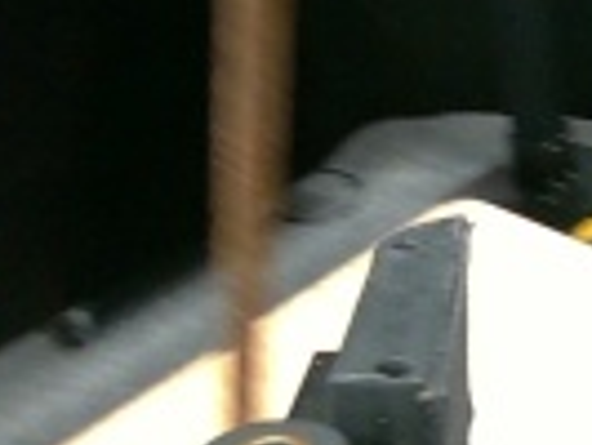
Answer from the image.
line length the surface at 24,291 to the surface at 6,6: 0.44 meters
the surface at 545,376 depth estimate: 0.53 meters
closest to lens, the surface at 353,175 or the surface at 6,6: the surface at 6,6
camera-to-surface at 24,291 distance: 1.62 meters
